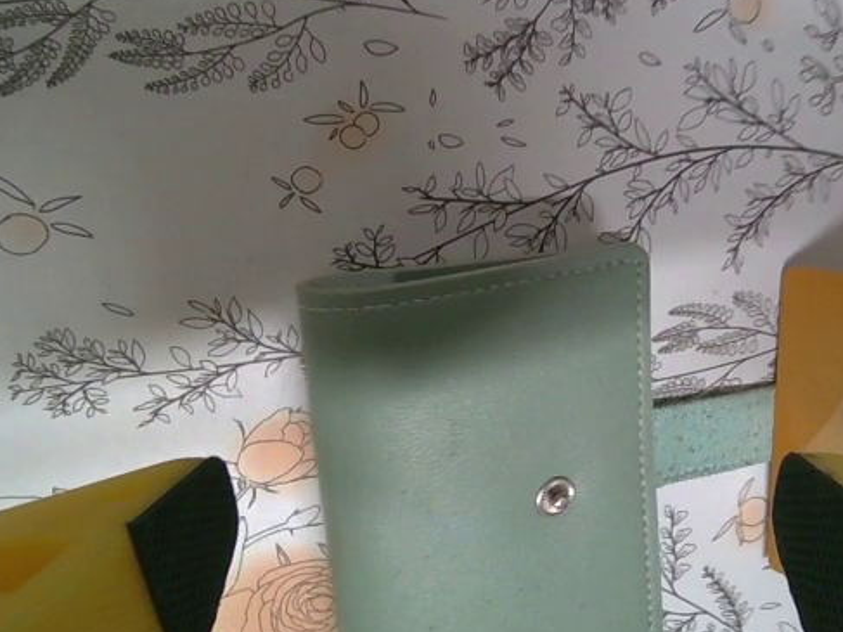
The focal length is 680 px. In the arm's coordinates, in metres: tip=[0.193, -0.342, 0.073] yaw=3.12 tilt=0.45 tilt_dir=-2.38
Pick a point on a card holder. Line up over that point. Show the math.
Card holder: pixel (478, 390)
Going straight down, the gripper lands at: (434, 388)
Offset right in the picture ≈ 0.009 m
Offset up in the picture ≈ -0.002 m
Picture right, in the arm's axes = (cos(yaw), sin(yaw)) = (cos(3.12), sin(3.12)) = (-1.000, 0.022)
Picture up, in the arm's axes = (-sin(yaw), cos(yaw)) = (-0.022, -1.000)
Move = offset right × picture right + offset up × picture up = 0.009 × (-1.000, 0.022) + (-0.002) × (-0.022, -1.000) = (-0.009, 0.002) m
Goal = tip + move = (0.193, -0.342) + (-0.009, 0.002) = (0.184, -0.340) m
Distance to move = √((-0.009)² + 0.002²) = 0.009 m
Already lined up (within 0.02 m)? 0.009 < 0.02, so yes
